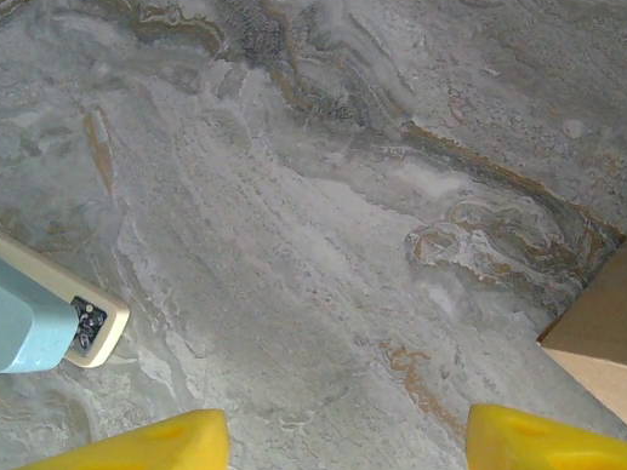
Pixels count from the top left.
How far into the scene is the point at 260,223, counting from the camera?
About 0.265 metres.
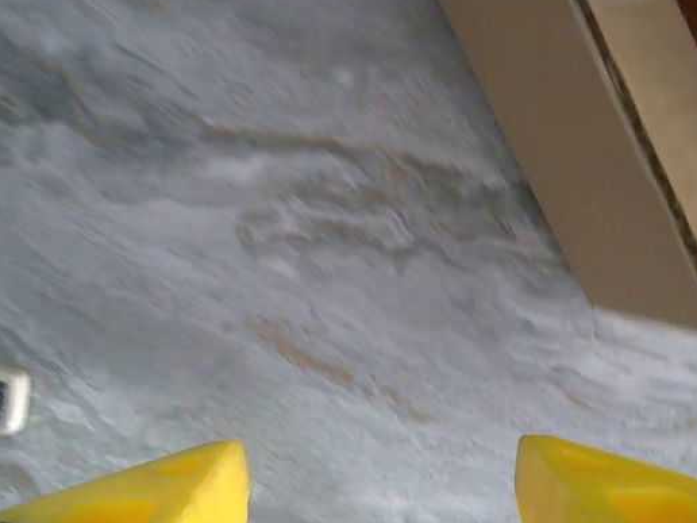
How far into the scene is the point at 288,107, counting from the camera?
About 0.312 metres.
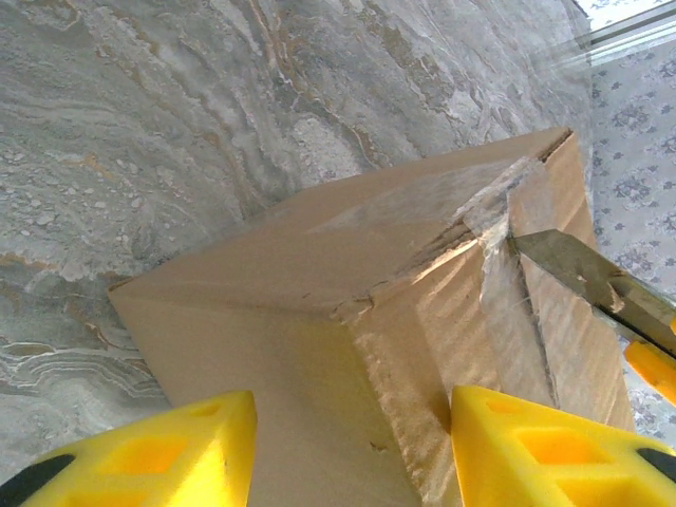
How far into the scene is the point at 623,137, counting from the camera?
About 0.663 metres.
